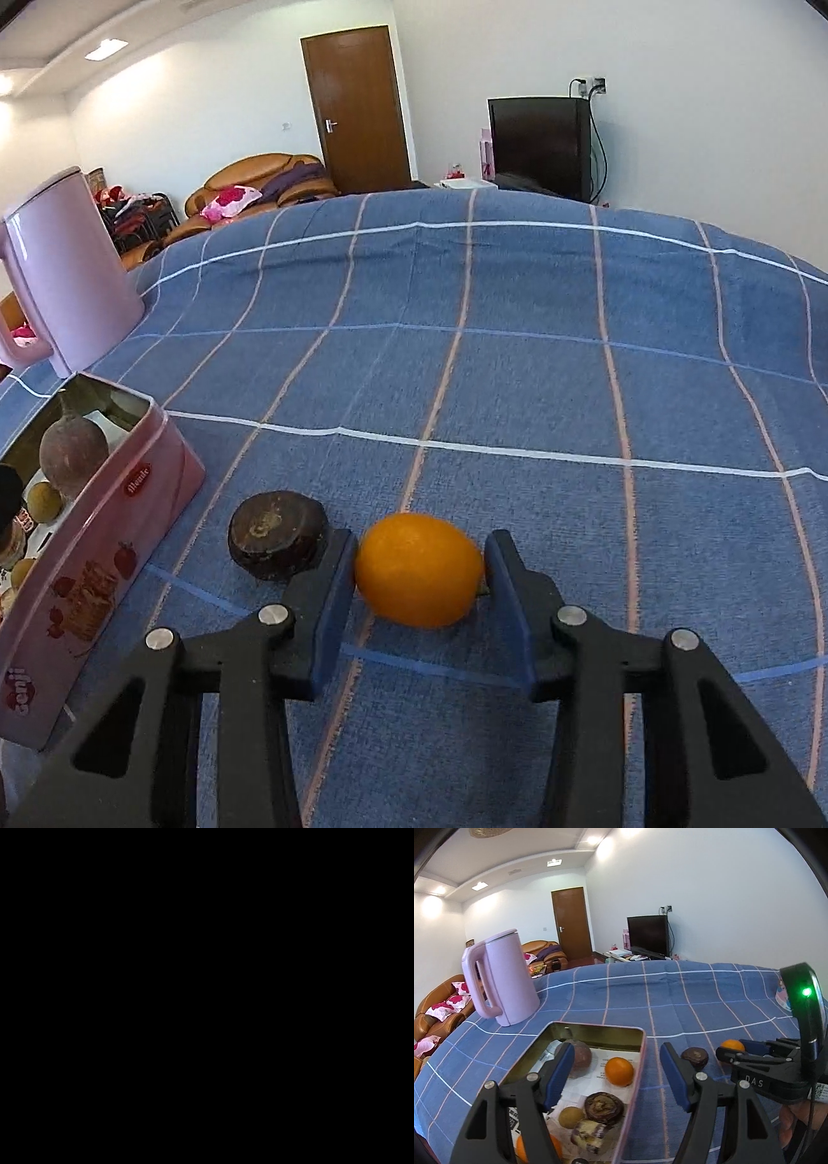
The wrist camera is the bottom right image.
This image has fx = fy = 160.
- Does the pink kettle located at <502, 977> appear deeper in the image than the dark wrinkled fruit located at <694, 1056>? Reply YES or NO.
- YES
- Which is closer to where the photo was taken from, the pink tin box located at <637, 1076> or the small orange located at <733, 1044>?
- the pink tin box
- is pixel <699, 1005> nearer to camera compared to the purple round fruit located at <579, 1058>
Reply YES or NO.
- NO
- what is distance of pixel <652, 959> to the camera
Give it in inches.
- 67.4 in
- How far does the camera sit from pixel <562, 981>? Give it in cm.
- 40.6 cm
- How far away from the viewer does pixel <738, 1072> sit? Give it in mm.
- 99 mm
